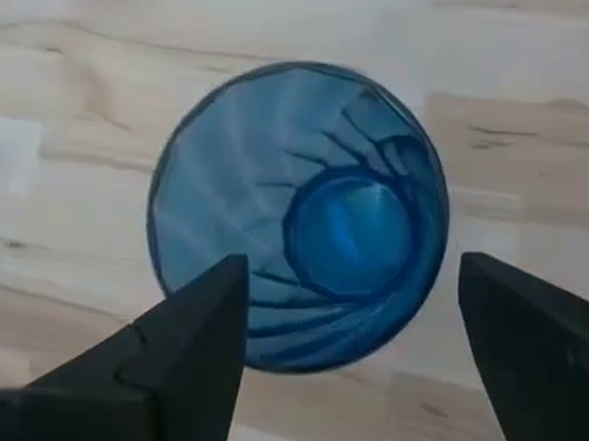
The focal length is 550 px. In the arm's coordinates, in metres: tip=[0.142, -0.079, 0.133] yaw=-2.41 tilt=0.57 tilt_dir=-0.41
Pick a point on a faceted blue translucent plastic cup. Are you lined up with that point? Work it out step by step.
Faceted blue translucent plastic cup: at (301, 217)
Going straight down, the gripper lands at: (380, 268)
Gap right in the image ≈ -0.023 m
Gap up in the image ≈ 0.014 m
Image right, in the arm's axes = (cos(yaw), sin(yaw)) = (cos(-2.41), sin(-2.41)) = (-0.744, -0.668)
Image up, in the arm's axes = (-sin(yaw), cos(yaw)) = (0.668, -0.744)
Move = gap right × image right + gap up × image up = -0.023 × (-0.744, -0.668) + 0.014 × (0.668, -0.744) = (0.026, 0.005) m
Goal = tip + move = (0.142, -0.079) + (0.026, 0.005) = (0.168, -0.074) m
Length of the move = √(0.026² + 0.005²) = 0.026 m
Lined up (within 0.02 m)? 0.026 ≥ 0.02, so no
